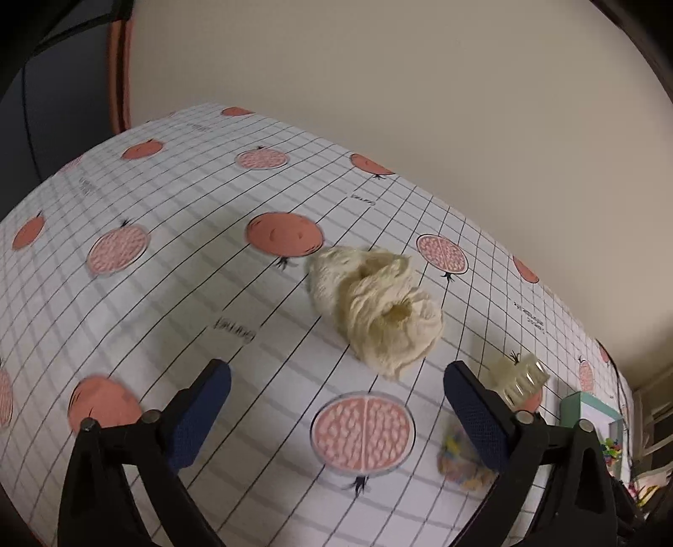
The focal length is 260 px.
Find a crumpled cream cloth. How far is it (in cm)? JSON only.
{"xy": [378, 303], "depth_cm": 16.2}
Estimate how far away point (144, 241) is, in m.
0.186
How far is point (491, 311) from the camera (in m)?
0.250
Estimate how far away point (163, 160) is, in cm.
26.0
